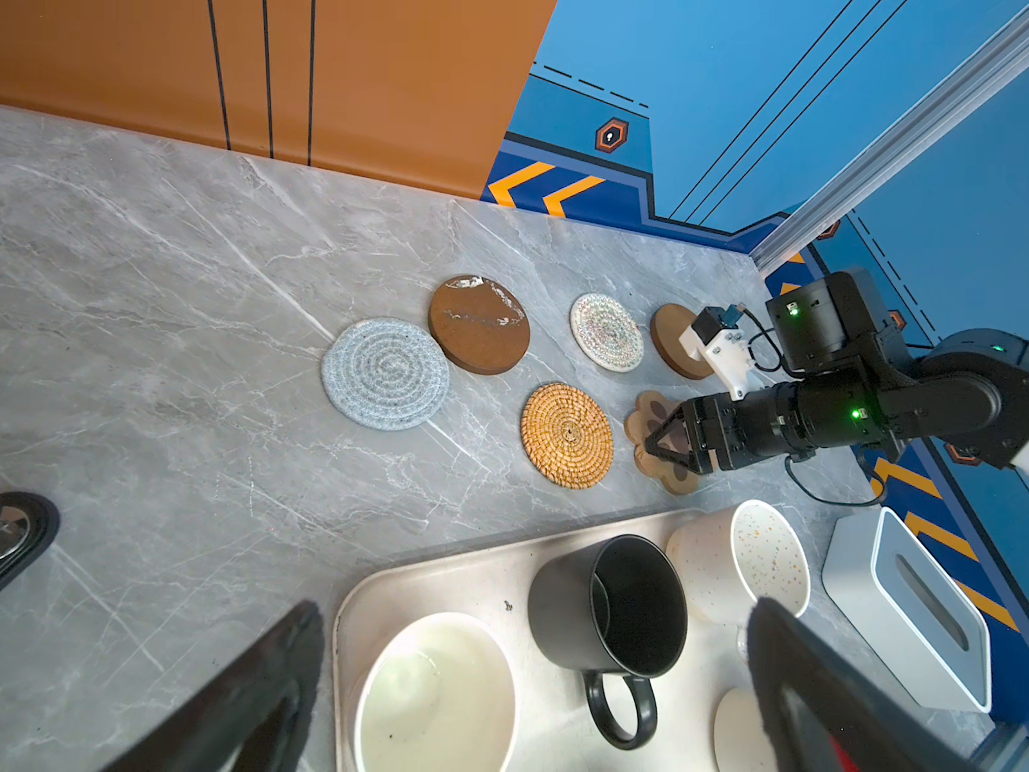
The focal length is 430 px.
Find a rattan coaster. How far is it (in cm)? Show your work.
Pixel: (568, 435)
Opposite edges: (527, 404), (609, 468)
Apparent size = √((609 − 527)² + (468 − 404)²) = 104 px
Real size ≈ 10.5 cm
Depth = focal length × real size / apparent size = 430 × 10.5 / 104 = 43.4 cm
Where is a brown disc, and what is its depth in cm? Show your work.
Pixel: (478, 320)
Opposite edges: (449, 280), (509, 369)
Apparent size = √((509 − 449)² + (369 − 280)²) = 107 px
Real size ≈ 10.9 cm
Depth = focal length × real size / apparent size = 430 × 10.9 / 107 = 43.8 cm
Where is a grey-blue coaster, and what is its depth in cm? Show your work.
Pixel: (383, 365)
Opposite edges: (339, 337), (435, 411)
Apparent size = √((435 − 339)² + (411 − 337)²) = 121 px
Real size ≈ 10.3 cm
Depth = focal length × real size / apparent size = 430 × 10.3 / 121 = 36.6 cm
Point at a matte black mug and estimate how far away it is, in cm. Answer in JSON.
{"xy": [606, 601], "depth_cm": 37.9}
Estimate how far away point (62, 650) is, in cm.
23.7
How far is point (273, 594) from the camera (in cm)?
28.8
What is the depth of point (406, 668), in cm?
29.8
